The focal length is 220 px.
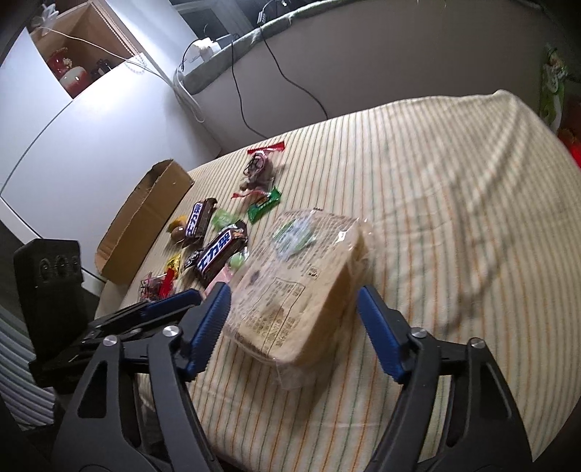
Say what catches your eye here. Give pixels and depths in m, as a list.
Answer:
- open cardboard box (145, 225): 0.337 m

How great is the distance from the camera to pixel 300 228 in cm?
16.3

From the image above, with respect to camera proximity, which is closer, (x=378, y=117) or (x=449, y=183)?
(x=449, y=183)

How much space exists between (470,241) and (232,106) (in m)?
0.71

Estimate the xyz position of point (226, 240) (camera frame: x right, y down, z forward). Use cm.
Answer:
(-6.9, 1.2, 23.7)

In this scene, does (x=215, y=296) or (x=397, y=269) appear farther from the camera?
(x=397, y=269)

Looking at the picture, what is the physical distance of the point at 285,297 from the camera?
0.13 meters

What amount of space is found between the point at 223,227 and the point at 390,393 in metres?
0.25

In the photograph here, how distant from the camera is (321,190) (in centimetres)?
23.7

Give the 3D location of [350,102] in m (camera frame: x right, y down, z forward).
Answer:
(0.173, -0.361, 0.550)

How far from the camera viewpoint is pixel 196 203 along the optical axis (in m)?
0.31

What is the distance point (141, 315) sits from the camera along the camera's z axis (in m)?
0.15

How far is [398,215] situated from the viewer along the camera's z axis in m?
0.18

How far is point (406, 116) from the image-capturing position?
23.6 centimetres

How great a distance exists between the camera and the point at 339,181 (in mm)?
231

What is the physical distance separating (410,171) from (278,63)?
1.669 ft

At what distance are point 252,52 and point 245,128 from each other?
27.1 cm

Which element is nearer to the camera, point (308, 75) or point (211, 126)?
point (308, 75)
